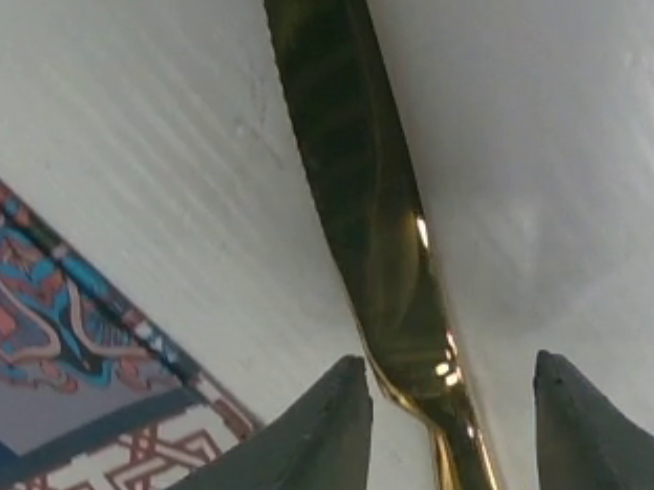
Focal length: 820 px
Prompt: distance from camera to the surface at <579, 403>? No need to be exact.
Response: 11 centimeters

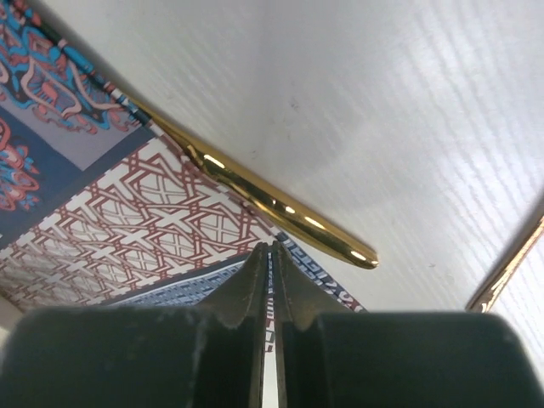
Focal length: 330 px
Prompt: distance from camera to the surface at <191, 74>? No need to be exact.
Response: 12 centimeters

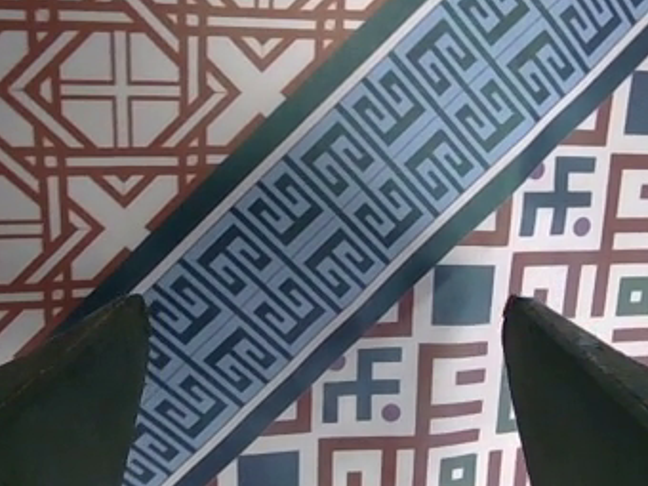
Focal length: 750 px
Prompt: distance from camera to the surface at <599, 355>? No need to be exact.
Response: 11 centimeters

